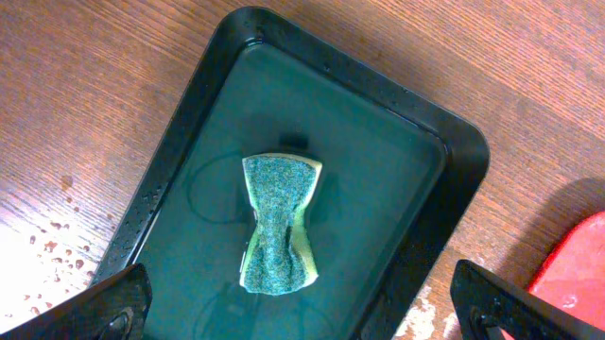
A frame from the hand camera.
sideways move to the sponge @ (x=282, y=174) ... Left 13 mm
gripper advance to level with the sponge ... 108 mm
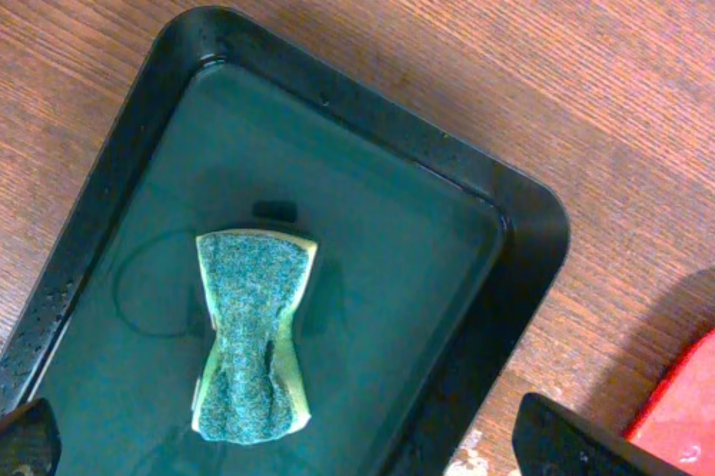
sideways move to the sponge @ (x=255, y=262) ... Left 14 mm
gripper advance to level with the sponge ... 108 mm
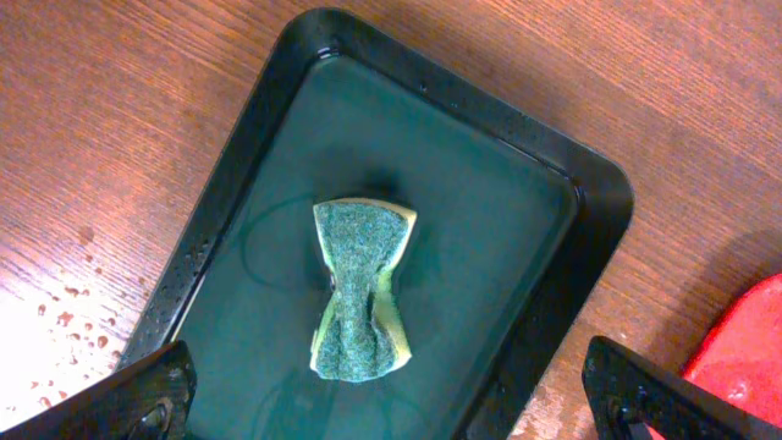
sideways move to the pale green hourglass-shaped sponge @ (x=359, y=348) ... Left 16 mm
gripper advance to level with the pale green hourglass-shaped sponge ... 85 mm
